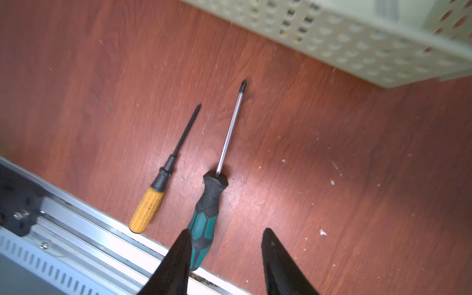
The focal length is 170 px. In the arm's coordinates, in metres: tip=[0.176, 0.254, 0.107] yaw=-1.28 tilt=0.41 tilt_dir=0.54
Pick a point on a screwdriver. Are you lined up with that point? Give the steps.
Screwdriver: at (148, 206)
Going straight down, the gripper lands at: (239, 186)
Gap right in the picture: about -0.103 m
Gap up in the picture: about -0.021 m
Picture right, in the arm's axes = (cos(yaw), sin(yaw)) = (cos(-1.28), sin(-1.28)) = (0.287, -0.958)
Picture up, in the arm's axes = (-sin(yaw), cos(yaw)) = (0.958, 0.287)
Move = gap right * picture right + gap up * picture up = -0.103 * (0.287, -0.958) + (-0.021) * (0.958, 0.287) = (-0.050, 0.093) m
Target = tip + move = (0.176, 0.254) + (-0.050, 0.093) = (0.126, 0.347) m
Length of the move = sqrt((-0.050)^2 + 0.093^2) = 0.106 m
Lined up (within 0.02 m)? 0.106 >= 0.02, so no
